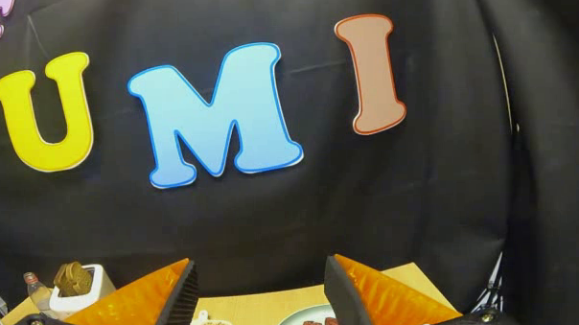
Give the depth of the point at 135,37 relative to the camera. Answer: 586mm
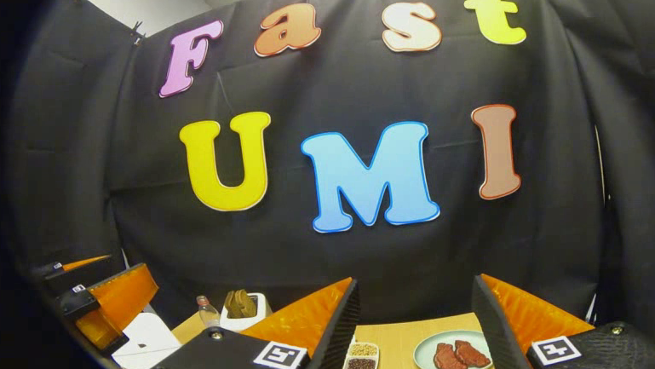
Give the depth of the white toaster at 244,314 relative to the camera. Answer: 595mm
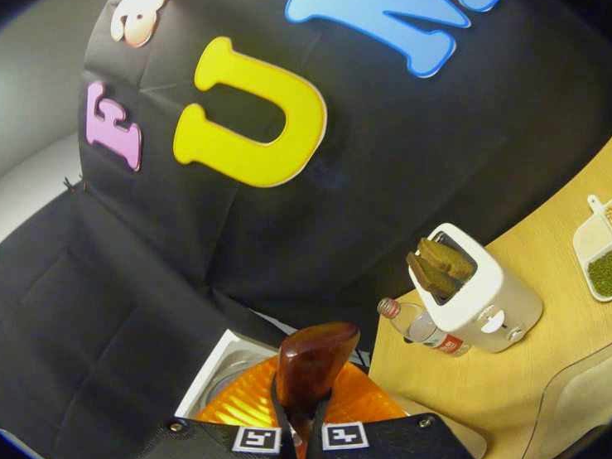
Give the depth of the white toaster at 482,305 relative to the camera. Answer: 262mm
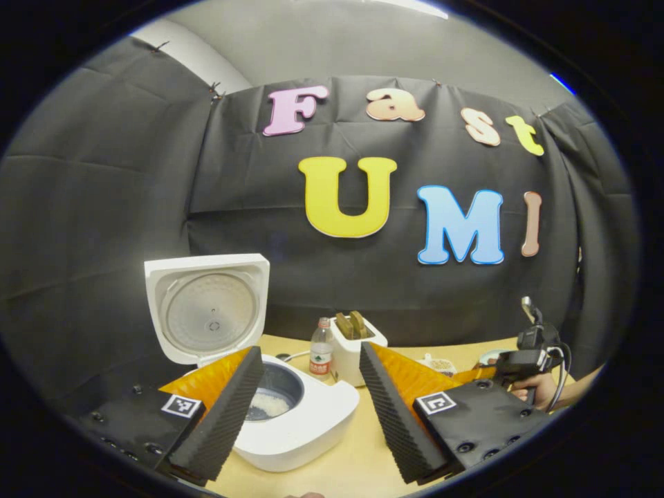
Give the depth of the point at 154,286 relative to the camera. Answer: 256mm
